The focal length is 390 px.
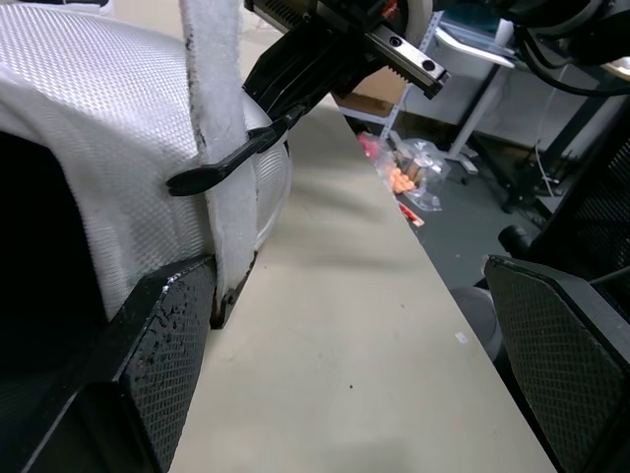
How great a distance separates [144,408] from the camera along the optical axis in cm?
5.9

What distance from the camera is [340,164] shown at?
9.92 inches

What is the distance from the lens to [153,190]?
0.083 metres

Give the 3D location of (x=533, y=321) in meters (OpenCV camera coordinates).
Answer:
(0.044, 0.018, 0.079)

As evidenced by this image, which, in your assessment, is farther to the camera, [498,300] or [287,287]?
[287,287]

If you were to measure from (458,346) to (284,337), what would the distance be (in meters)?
0.078

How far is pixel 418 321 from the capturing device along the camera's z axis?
0.169m

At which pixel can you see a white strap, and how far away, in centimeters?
(219, 147), 8.6 centimeters

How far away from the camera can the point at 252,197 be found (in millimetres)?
109

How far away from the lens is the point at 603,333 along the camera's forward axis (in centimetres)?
6.2

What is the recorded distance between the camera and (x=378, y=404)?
13.0 cm

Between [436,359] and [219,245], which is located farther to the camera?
[436,359]

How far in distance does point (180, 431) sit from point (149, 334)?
0.078ft

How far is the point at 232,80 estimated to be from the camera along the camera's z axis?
3.36 inches

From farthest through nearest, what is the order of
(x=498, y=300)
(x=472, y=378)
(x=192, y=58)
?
(x=472, y=378), (x=498, y=300), (x=192, y=58)

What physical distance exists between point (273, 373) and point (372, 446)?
0.124 feet

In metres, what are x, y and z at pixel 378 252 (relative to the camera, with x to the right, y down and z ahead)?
(0.031, 0.008, 0.197)
